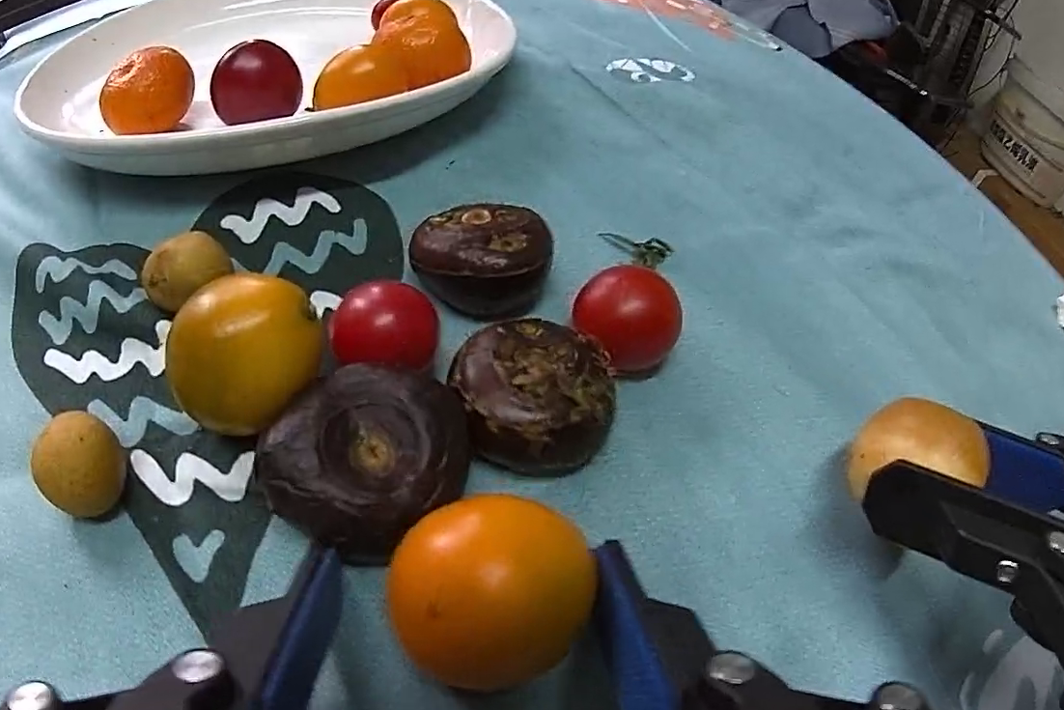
1. Which way, left or right, should the view swing so the shot moves off the yellow tomato seen at 243,352 and onto the orange tomato seen at 490,587? Return JSON.
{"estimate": "right"}
2. From which side of the photo should a sideways-moving cover start so that the orange tomato seen at 490,587 stays visible longer than the yellow tomato seen at 243,352, left or right? Return JSON.
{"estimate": "left"}
3. Rejecting the object shown lower in the frame, which of the yellow tomato seen at 243,352 or the orange tomato seen at 490,587 would be chosen? Return JSON.
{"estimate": "the yellow tomato"}
4. Does dragging the white oval dish seen at 271,147 rightward take it away from the middle of the image? Return JSON.
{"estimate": "no"}
